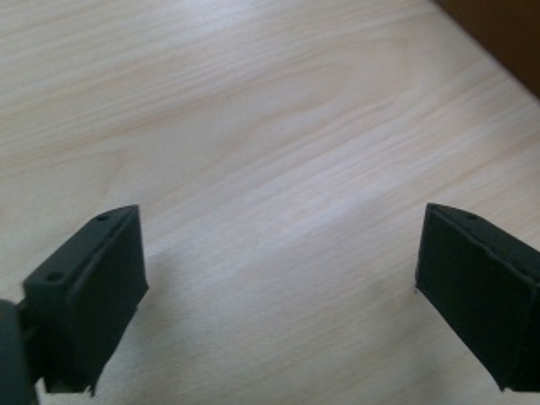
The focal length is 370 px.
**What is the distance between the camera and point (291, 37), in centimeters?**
15.6 cm

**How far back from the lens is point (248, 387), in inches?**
4.0 in

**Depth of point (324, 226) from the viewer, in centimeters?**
12.4 cm

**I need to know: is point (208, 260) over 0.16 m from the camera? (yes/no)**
no

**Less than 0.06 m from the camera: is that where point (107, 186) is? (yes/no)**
no

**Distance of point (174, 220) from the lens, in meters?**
0.120 m

